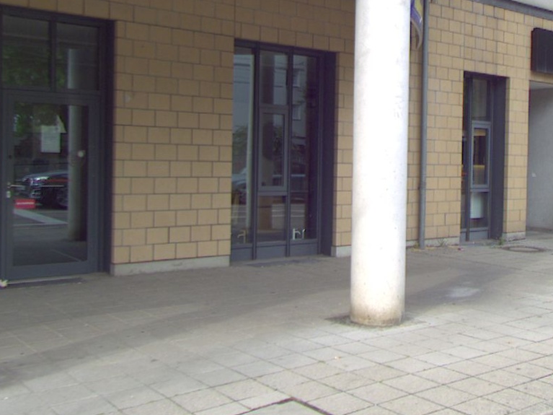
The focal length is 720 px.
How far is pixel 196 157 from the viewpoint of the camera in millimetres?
9388

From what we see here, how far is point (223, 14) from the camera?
9.45 metres

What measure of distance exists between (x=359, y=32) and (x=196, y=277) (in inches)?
149

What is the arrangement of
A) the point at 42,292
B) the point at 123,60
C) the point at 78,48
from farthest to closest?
the point at 78,48, the point at 123,60, the point at 42,292

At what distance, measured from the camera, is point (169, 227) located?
30.3ft

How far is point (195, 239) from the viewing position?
9.47 metres

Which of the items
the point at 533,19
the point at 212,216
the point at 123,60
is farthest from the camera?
the point at 533,19

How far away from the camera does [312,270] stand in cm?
941

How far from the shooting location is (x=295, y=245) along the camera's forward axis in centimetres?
1079

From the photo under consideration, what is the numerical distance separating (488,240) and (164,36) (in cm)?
711

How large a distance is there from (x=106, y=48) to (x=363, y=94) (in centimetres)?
404

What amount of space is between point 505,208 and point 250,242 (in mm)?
5380

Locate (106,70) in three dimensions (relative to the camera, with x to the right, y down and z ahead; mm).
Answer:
(-2081, -1632, 9026)

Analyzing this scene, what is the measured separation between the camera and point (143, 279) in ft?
28.1

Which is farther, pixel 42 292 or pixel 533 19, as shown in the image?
pixel 533 19

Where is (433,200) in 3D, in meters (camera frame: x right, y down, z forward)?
(2.65, -0.11, 11.88)

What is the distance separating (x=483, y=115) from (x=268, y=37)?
565 centimetres

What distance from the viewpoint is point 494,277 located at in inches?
345

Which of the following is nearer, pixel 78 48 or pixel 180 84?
pixel 180 84

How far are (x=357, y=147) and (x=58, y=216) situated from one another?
23.4 ft

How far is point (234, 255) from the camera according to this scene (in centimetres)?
1023

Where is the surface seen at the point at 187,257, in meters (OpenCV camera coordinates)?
(-1.13, 0.60, 9.38)

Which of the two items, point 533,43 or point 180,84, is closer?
point 180,84
